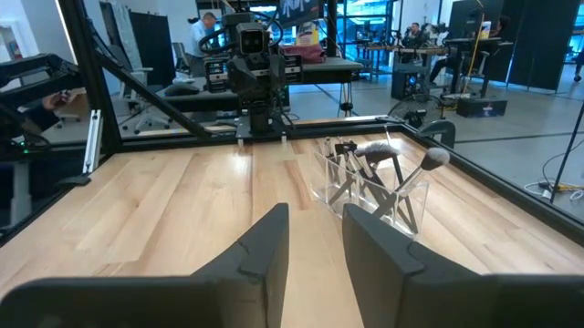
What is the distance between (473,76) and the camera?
163.42 inches

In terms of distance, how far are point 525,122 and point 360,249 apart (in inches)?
174.87

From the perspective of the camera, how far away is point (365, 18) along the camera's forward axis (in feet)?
14.402

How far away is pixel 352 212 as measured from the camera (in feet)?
0.314

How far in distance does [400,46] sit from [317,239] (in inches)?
177.20

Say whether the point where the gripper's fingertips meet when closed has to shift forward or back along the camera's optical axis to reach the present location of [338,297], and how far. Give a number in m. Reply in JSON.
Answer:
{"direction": "forward", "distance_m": 0.184}

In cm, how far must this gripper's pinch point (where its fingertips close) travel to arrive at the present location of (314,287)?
22.6

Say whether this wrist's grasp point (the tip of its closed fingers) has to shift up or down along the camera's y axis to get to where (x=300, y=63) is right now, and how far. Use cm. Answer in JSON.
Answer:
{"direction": "up", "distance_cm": 21.6}

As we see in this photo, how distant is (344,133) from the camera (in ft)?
2.507

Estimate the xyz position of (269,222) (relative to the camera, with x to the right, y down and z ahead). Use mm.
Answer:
(-6, 17, 85)

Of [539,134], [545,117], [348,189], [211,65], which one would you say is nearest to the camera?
[348,189]

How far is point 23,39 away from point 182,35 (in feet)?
7.107

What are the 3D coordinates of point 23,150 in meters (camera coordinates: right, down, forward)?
(-0.633, -0.034, 0.695)

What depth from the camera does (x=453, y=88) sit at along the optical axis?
13.580ft

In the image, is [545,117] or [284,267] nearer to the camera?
[284,267]

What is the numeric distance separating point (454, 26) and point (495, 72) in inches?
39.42

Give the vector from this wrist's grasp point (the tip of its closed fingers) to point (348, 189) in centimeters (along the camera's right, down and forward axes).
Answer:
(7.0, 1.5, 29.7)

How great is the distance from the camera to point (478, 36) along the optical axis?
3820 millimetres

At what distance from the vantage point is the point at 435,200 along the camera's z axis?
1.475ft

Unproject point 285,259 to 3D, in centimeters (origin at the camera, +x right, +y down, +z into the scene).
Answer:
(-0.1, 2.7, 8.3)

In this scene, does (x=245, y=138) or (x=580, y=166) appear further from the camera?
(x=580, y=166)

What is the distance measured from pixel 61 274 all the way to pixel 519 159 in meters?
3.198

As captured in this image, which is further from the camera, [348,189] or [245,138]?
[245,138]

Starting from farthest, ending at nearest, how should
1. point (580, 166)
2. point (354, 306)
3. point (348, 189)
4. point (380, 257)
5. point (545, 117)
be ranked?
point (545, 117) → point (580, 166) → point (348, 189) → point (354, 306) → point (380, 257)

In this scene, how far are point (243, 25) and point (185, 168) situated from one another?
11.80 inches

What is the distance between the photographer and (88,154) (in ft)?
2.055

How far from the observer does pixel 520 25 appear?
4112 millimetres
